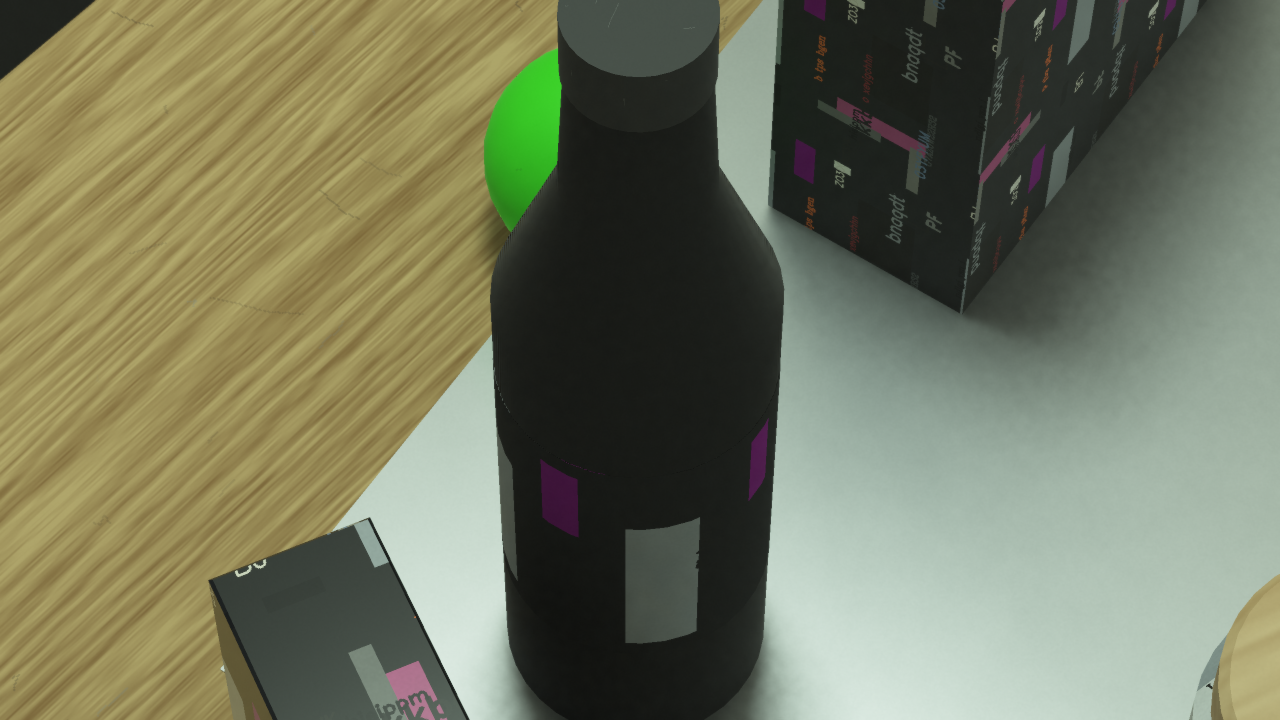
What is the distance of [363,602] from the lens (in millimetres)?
810

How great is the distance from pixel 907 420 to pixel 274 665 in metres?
0.204

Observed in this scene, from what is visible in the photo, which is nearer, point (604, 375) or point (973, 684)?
point (604, 375)

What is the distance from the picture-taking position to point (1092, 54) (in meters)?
0.942

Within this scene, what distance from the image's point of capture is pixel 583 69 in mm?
716

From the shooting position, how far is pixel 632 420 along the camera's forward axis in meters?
0.782

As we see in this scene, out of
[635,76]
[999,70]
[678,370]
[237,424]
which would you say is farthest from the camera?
[237,424]

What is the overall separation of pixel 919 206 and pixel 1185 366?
7.8cm

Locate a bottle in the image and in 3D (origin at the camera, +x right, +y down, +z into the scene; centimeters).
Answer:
[636, 383], at (-0.1, 0.5, 77.6)

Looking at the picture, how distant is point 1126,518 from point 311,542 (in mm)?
215

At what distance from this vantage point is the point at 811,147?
0.945m

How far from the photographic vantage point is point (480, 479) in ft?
3.065

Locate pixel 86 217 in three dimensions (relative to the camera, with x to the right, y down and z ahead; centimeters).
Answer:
(-13.8, -3.6, 97.6)

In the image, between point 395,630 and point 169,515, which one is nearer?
point 395,630

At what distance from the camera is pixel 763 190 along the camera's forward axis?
980 mm

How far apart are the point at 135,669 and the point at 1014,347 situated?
227 millimetres

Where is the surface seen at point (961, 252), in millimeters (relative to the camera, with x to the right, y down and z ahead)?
(77, -26, 939)

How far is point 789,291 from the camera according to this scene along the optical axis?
964mm
